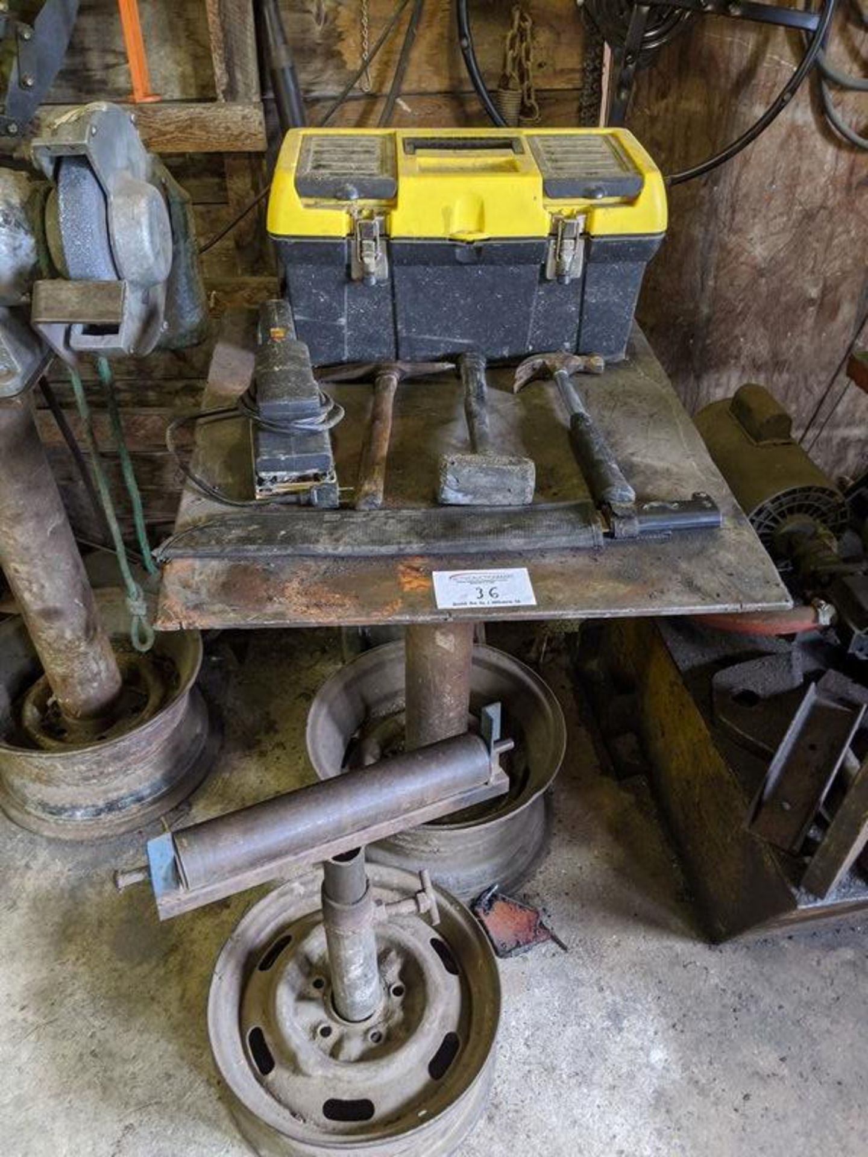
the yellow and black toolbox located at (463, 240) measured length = 0.49 m
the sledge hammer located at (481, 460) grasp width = 0.10 m
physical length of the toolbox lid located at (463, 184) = 0.49 m
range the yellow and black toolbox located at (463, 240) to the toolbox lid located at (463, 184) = 0.07 m
